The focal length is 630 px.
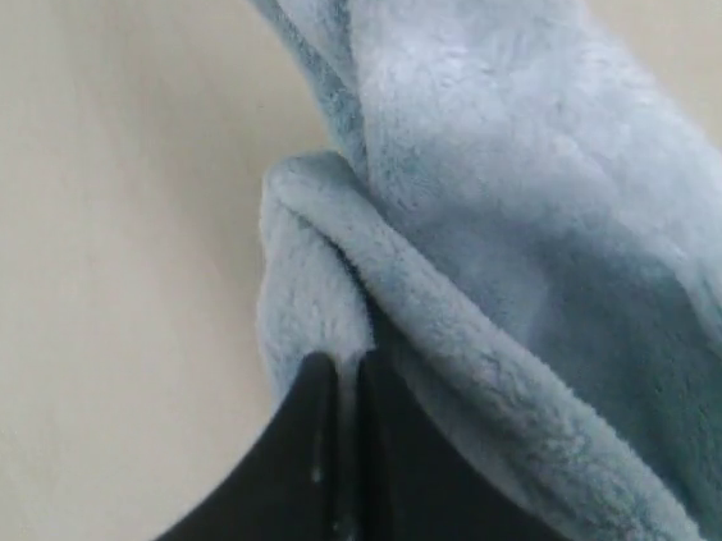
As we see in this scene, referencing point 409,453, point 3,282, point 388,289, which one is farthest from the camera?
point 3,282

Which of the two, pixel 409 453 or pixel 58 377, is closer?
pixel 409 453

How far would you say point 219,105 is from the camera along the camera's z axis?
25.6 centimetres

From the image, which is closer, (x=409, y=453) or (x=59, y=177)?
(x=409, y=453)

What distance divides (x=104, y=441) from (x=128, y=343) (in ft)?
0.127

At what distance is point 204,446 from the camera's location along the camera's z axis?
254 millimetres

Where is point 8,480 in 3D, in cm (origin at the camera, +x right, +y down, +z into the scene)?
(-13.5, 8.0, 24.6)

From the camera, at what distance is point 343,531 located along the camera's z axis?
0.101 meters

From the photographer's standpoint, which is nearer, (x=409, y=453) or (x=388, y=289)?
(x=409, y=453)

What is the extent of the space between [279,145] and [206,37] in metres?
0.054

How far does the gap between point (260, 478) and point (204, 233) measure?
189 mm

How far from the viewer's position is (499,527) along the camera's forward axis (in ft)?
0.225

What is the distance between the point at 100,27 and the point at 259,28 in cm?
6.5

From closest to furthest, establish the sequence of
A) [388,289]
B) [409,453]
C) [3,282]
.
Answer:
[409,453], [388,289], [3,282]

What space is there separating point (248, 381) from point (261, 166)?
0.088 m

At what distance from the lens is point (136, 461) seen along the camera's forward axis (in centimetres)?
25.1

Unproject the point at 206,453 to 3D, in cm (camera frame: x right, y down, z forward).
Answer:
(-6.1, 7.2, 25.4)

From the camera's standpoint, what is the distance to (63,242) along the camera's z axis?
249 millimetres

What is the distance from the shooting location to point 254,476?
0.254ft

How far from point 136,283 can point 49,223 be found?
42 millimetres

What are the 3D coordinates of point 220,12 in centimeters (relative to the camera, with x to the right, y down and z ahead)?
(-5.8, -10.8, 25.7)

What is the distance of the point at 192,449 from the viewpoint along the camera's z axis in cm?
25.3

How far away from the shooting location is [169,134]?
254 millimetres
